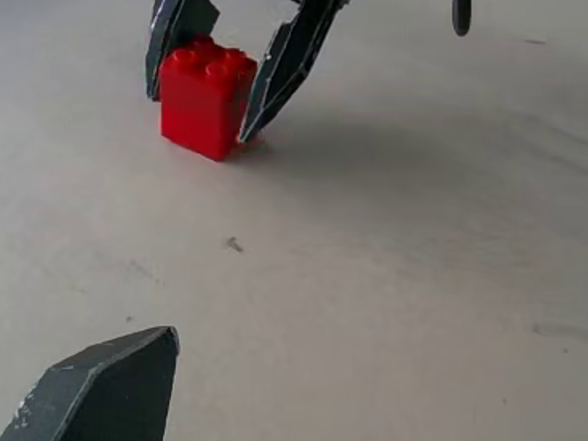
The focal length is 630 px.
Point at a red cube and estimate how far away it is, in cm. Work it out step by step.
Location: (206, 96)
Edge pixels: (188, 147), (215, 43)
Apparent size = √((215 - 188)² + (147 - 43)²) = 107 px
Real size ≈ 4.6 cm
Distance = focal length · real size / apparent size = 630 · 4.6 / 107 = 27.1 cm
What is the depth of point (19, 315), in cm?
20.9
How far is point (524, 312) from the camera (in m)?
0.25
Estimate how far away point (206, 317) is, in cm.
22.0
